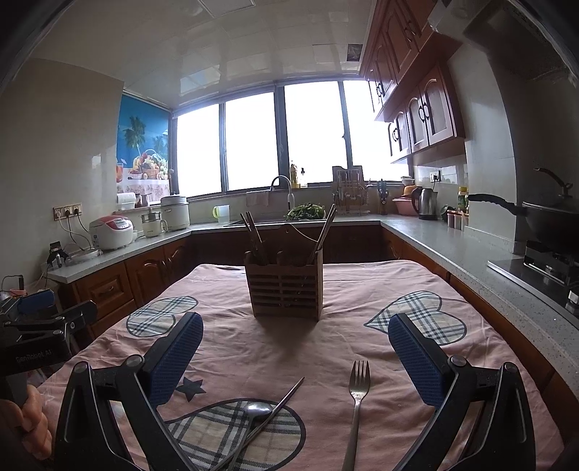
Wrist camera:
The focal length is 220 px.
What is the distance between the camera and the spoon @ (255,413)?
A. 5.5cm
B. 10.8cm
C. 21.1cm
C

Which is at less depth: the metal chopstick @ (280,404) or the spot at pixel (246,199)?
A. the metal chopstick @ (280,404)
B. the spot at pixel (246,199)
A

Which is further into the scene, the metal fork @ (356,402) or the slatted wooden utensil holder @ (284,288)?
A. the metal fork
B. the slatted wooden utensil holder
B

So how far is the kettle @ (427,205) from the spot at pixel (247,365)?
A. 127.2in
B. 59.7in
B

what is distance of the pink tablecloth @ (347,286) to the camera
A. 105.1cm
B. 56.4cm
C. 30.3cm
B

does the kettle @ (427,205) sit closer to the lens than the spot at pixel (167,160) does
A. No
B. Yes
B

